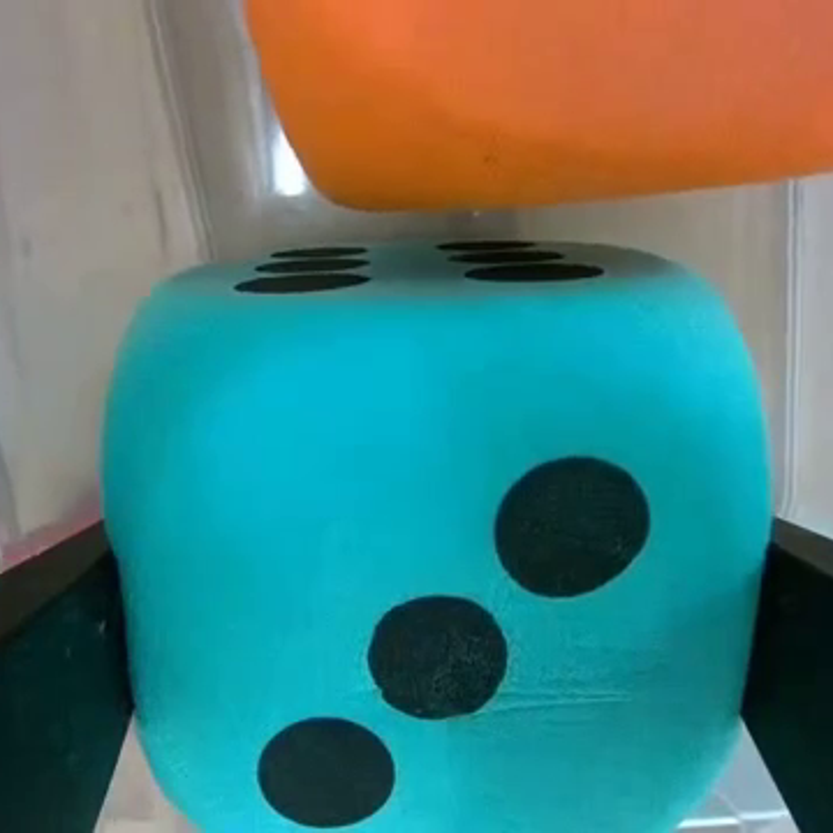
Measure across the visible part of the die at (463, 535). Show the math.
True size ~ 7.1 cm
Edge pixels: (112, 539), (767, 533)
Apparent size = sqrt((767 - 112)**2 + (539 - 533)**2) = 655 px
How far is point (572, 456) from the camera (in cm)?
7.4
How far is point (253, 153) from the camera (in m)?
0.152
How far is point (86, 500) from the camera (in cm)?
18.4
